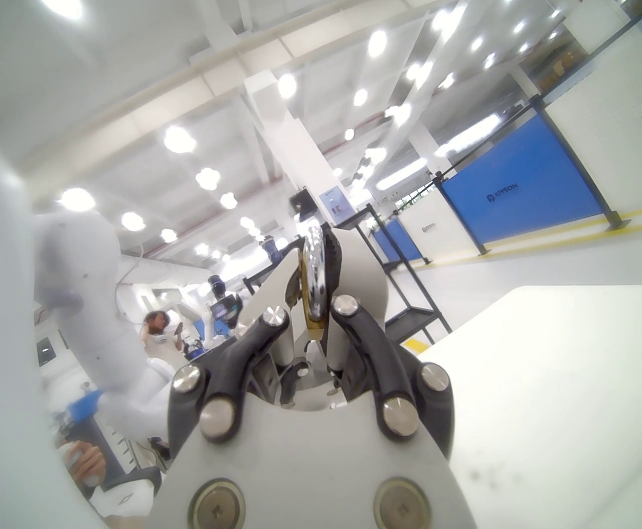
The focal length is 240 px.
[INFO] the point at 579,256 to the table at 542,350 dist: 1.91 m
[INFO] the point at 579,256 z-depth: 1.60 m
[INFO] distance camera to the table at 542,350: 0.38 m
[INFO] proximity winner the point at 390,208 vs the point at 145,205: the point at 145,205
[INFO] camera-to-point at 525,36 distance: 4.63 m
